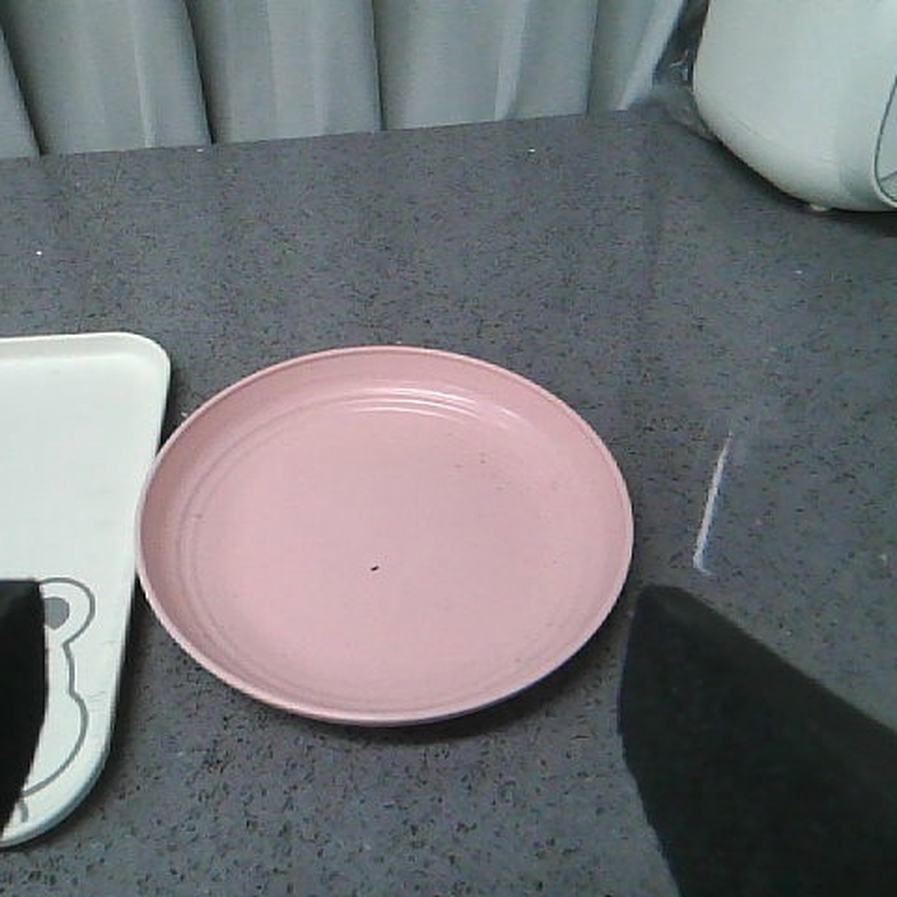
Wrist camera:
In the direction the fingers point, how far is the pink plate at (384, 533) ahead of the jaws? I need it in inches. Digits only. 10
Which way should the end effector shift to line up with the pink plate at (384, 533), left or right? right
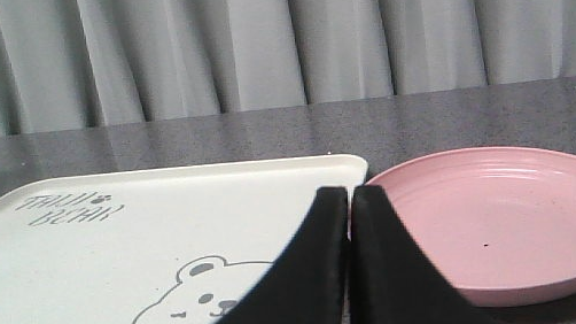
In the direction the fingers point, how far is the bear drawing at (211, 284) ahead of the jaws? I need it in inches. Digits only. 8
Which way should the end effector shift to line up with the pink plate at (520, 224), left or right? right
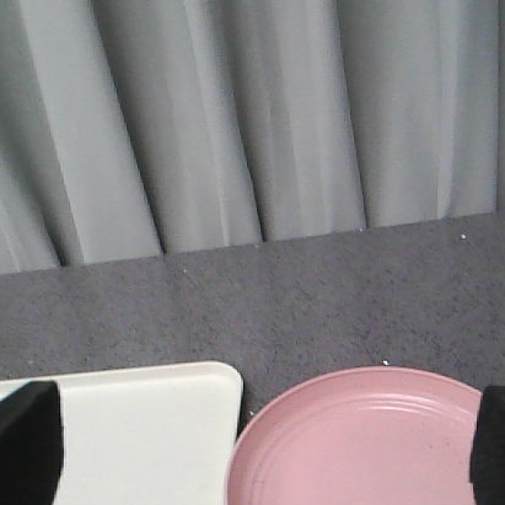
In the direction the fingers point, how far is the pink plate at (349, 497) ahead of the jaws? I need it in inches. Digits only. 8
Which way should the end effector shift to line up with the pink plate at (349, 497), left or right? right
